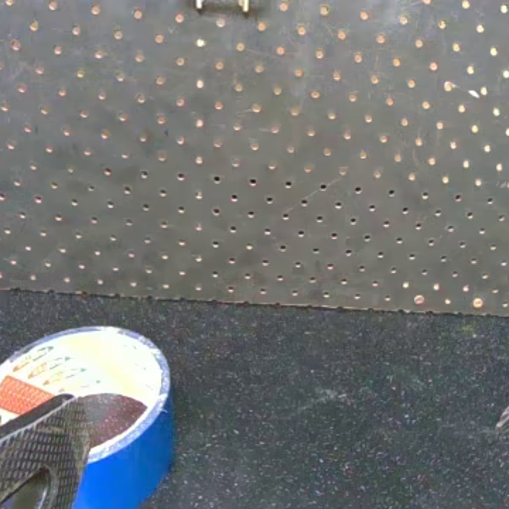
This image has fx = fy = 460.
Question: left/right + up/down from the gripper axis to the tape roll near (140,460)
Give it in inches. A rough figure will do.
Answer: Move the gripper 3 in to the left and 4 in down.

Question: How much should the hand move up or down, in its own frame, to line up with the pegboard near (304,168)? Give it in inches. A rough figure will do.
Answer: The gripper's vertical error to the pegboard near (304,168), expressed in its own frame, is 1 in down.

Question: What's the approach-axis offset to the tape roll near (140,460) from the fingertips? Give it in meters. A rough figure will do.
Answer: 0.07 m forward.

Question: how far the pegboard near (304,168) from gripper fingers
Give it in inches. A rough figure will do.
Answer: Roughly 10 in.

